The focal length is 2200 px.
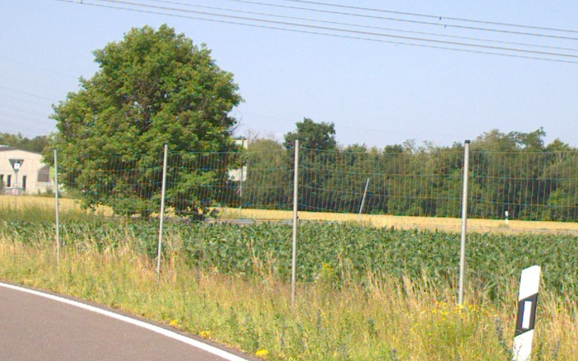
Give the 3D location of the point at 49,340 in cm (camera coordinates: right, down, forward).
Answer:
(-233, 155, 2134)

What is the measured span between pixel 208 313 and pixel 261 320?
55.1 inches

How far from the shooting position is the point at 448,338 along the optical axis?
60.4ft

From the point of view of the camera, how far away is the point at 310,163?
23.5 meters

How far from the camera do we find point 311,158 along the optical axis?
23.4 m

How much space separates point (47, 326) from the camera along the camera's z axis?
2315 centimetres

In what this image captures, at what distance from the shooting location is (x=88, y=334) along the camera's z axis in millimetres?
22202

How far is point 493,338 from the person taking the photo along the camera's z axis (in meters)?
18.1

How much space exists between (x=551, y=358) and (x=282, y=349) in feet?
15.8

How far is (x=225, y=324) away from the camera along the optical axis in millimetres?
21853

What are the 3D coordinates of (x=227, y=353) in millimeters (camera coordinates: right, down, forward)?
(-552, 1551, 19767)

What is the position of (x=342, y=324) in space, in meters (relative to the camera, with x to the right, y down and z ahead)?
(0.52, 1.41, 21.59)

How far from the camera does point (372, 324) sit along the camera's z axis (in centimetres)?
2080

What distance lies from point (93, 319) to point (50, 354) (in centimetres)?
442

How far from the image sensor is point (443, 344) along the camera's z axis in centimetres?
1846
